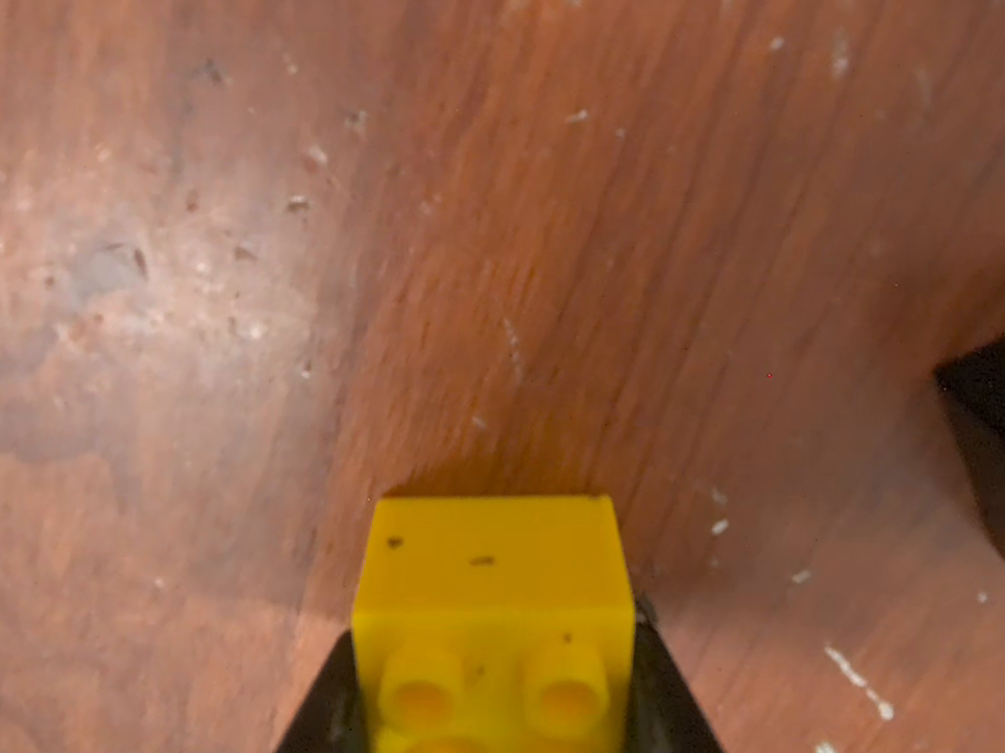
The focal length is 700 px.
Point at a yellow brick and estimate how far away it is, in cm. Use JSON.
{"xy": [493, 616], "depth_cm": 7.5}
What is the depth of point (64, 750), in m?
0.111
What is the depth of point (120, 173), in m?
0.078
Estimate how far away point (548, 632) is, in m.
0.075
